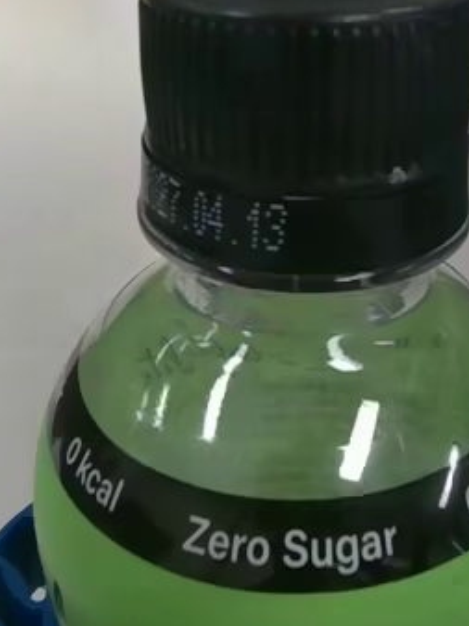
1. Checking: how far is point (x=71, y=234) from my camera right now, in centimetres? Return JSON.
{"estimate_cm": 36.9}
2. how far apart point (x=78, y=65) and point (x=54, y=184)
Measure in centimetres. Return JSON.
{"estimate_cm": 8.7}
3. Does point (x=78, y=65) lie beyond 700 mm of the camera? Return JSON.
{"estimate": false}
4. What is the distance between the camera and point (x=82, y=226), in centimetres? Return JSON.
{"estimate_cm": 37.1}
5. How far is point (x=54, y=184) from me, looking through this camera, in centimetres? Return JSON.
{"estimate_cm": 38.2}
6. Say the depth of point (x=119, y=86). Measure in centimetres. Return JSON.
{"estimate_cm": 41.6}
